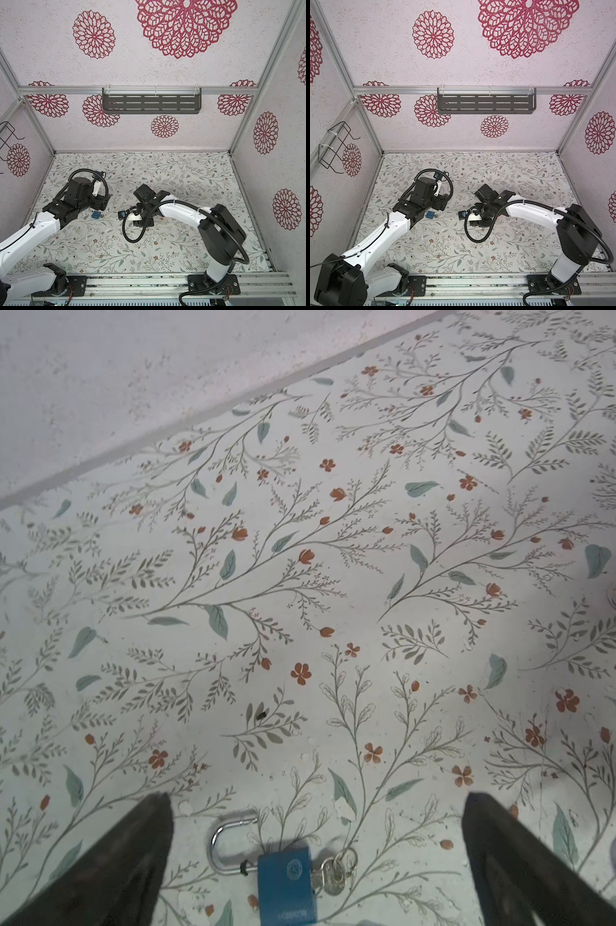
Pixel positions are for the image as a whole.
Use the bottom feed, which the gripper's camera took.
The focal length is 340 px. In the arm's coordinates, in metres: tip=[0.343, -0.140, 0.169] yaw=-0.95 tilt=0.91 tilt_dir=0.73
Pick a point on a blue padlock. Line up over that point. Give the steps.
Blue padlock: pixel (283, 883)
Where the gripper would land: (347, 796)
Gap right in the picture ≈ -0.041 m
Gap up in the picture ≈ -0.046 m
Picture right, in the arm's axes = (cos(yaw), sin(yaw)) = (cos(-0.95), sin(-0.95)) = (0.582, -0.813)
Picture up, in the arm's axes = (-sin(yaw), cos(yaw)) = (0.813, 0.582)
Move = gap right × picture right + gap up × picture up = -0.041 × (0.582, -0.813) + (-0.046) × (0.813, 0.582) = (-0.061, 0.007) m
New position = tip + move = (0.343, -0.140) + (-0.061, 0.007) = (0.282, -0.133) m
Length of the move = √((-0.061)² + 0.007²) = 0.061 m
Lined up before moving (within 0.02 m)? 0.061 ≥ 0.02, so no
